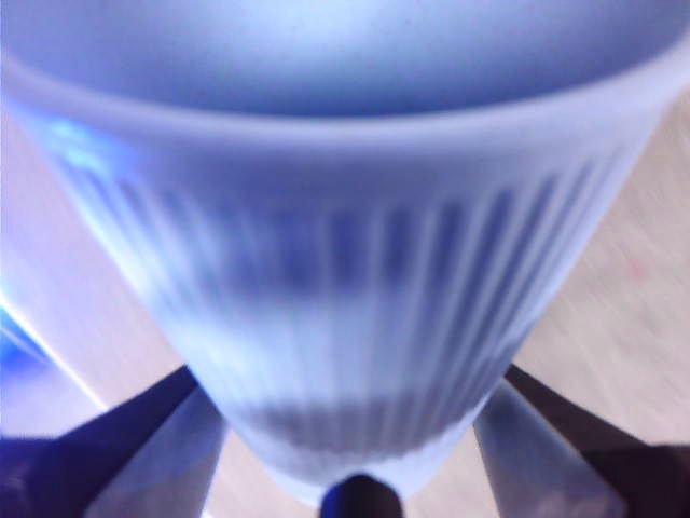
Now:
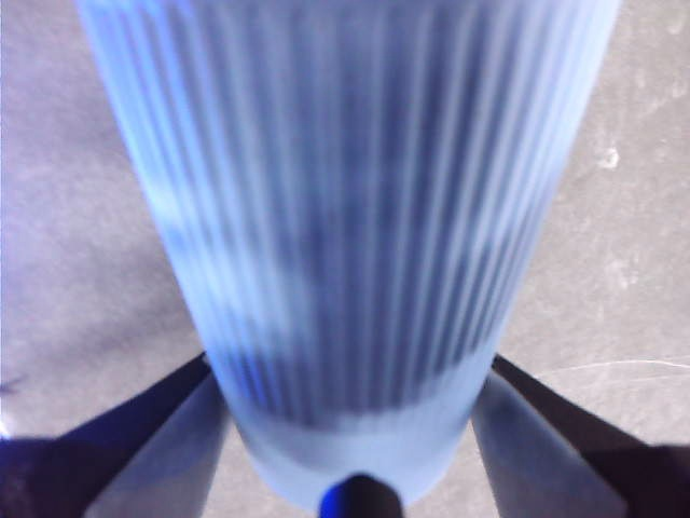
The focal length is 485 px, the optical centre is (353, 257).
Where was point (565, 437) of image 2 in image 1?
on the gripper
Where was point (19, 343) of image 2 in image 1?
[2, 244]
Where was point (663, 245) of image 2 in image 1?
out of view
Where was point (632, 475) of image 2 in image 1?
on the gripper
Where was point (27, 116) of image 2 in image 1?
out of view
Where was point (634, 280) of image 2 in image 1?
out of view
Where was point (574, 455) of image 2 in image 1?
on the gripper
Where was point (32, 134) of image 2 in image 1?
out of view
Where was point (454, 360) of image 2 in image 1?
moved
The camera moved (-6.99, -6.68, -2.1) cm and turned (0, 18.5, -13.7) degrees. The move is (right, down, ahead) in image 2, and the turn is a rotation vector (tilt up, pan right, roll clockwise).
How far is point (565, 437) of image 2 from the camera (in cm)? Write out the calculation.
In image 1: it moves with the camera, so can't triangulate
Depth by eye ≈ 8.4 cm
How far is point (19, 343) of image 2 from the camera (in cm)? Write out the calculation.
In image 1: (2, 244)
Lens distortion: small
Corrected for the turn = (2, 244) rotated by (0, -18.5, 13.7) degrees = (-301, 101)
Parallax in x = -301 - 19 = -320 px
Pixels from centre = -301 - 353 = -654 px
Depth = (focal length · move right - pixels from centre · move ahead) / parallax = (485 · (-6.99) - (-654) · (-2.1)) / (-320) = (-3390.15 - 1373.4) / (-320) = -4763.55 / (-320) = 14.9 cm
